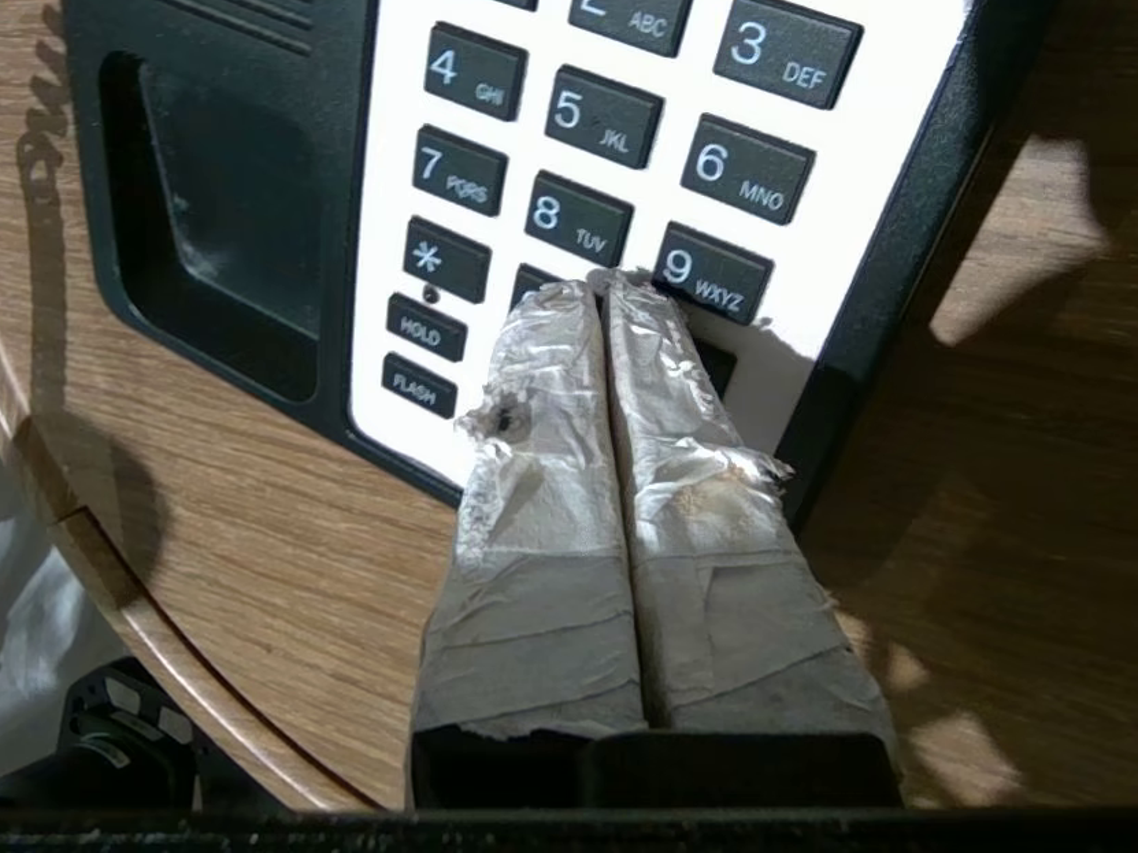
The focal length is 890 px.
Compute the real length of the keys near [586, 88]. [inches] 0.6 inches.
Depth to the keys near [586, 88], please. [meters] 0.113 meters.
